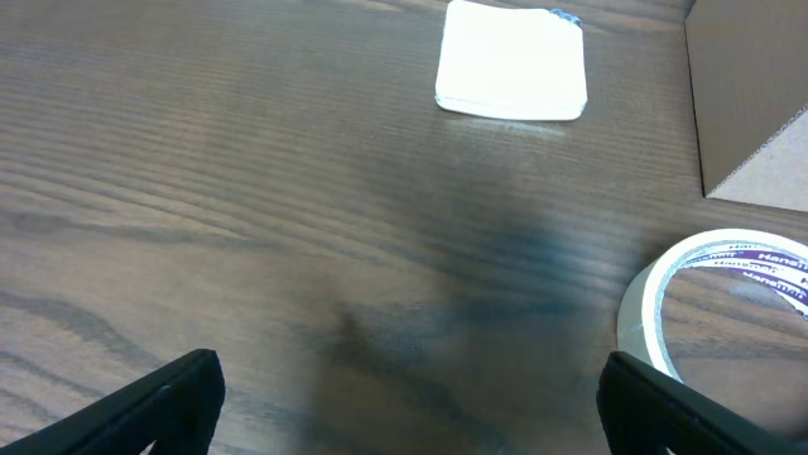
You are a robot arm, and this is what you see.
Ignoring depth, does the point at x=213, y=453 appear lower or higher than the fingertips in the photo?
Lower.
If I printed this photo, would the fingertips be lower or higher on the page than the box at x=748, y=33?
Lower.
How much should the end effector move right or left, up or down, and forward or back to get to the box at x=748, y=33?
Right by 16.0cm; up by 7.0cm; forward by 14.1cm.
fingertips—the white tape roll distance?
16.0cm.
